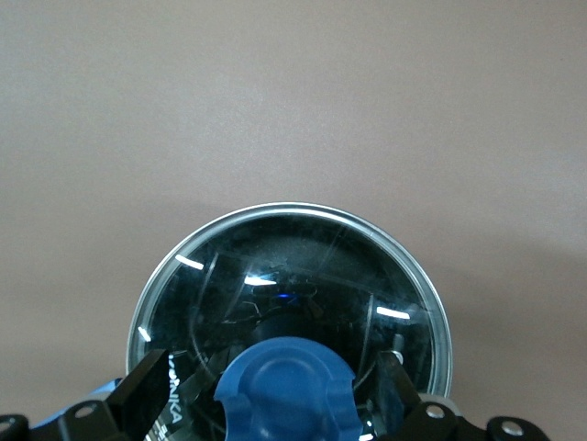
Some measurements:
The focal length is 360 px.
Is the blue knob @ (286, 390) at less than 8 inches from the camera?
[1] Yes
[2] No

[1] Yes

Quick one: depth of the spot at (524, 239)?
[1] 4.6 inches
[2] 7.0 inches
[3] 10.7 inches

[3] 10.7 inches

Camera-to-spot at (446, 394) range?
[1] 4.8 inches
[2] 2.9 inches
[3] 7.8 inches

[3] 7.8 inches

